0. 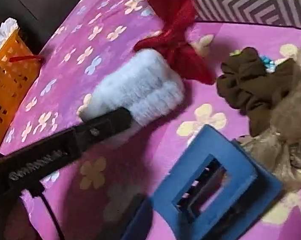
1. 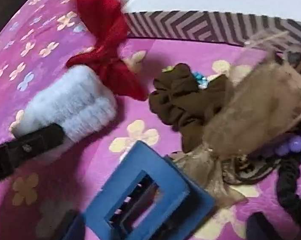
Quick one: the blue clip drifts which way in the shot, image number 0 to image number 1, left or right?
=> Left
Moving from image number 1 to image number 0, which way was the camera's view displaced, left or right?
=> Left
